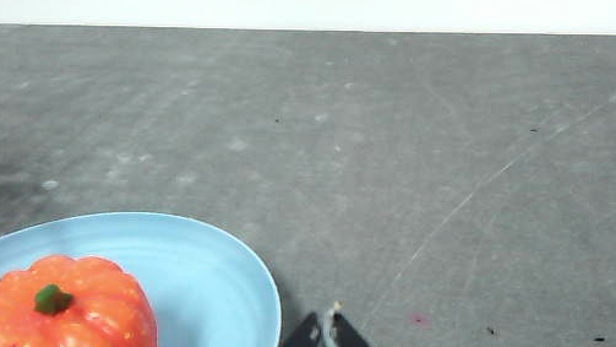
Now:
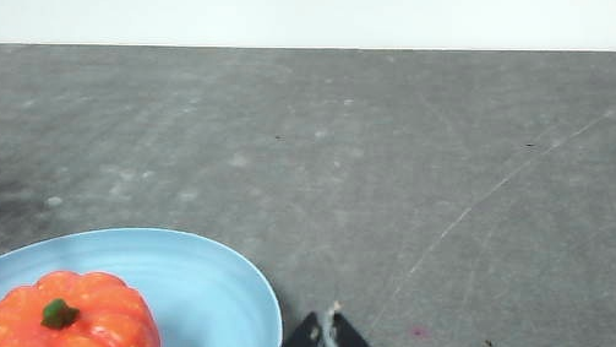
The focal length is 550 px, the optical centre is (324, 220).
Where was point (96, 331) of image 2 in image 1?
[90, 317]
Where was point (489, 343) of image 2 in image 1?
[491, 331]
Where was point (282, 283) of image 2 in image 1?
[281, 269]
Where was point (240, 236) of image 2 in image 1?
[239, 220]
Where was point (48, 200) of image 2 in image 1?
[44, 183]
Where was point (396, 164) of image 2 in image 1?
[397, 149]
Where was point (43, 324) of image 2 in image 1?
[36, 310]
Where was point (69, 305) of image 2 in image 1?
[62, 291]
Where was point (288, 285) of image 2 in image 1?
[287, 270]
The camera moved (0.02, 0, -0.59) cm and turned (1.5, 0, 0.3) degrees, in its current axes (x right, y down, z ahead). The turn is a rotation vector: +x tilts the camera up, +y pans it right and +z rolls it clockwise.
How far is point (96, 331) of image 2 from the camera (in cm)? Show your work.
In image 1: (90, 317)
Lens distortion: small
Without the rotation = (90, 317) rotated by (-1.5, 0, -0.3) degrees = (89, 333)
Parallax in x = 89 - 96 = -7 px, too small to triangulate
Depth by eye: about 22.6 cm
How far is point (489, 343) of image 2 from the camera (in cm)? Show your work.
In image 1: (491, 331)
Lens distortion: small
Without the rotation = (491, 331) rotated by (-1.5, 0, -0.3) degrees = (493, 345)
Parallax in x = 493 - 489 = 4 px, too small to triangulate
Depth by eye: about 28.8 cm
